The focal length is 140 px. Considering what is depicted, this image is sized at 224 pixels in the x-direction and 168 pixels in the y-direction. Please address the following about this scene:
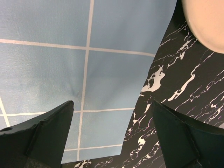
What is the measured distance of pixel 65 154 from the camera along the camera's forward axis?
223 mm

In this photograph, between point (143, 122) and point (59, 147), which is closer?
point (59, 147)

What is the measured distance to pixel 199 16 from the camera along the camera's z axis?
0.424 feet

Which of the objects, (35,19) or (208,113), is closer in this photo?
(35,19)

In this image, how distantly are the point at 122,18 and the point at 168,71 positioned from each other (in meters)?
0.092

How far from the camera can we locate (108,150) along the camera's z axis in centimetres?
25.0

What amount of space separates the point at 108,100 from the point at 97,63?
0.055m

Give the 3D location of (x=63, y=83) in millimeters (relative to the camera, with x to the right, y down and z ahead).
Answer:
(-53, -3, 144)

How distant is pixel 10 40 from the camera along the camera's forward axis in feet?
0.356

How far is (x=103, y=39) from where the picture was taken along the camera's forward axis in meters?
0.129

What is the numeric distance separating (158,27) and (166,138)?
10.4cm

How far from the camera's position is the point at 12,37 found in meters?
0.108

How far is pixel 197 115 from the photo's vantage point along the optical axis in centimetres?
26.2

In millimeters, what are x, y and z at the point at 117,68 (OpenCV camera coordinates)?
(4, -19, 152)

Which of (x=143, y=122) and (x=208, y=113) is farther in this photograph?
(x=208, y=113)

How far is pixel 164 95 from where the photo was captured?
20.0 cm

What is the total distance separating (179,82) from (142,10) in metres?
0.116
